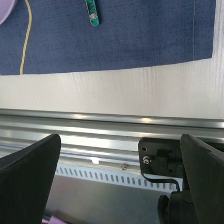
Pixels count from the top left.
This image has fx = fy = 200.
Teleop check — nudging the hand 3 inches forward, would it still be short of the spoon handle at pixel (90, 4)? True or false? True.
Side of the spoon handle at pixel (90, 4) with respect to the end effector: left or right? left
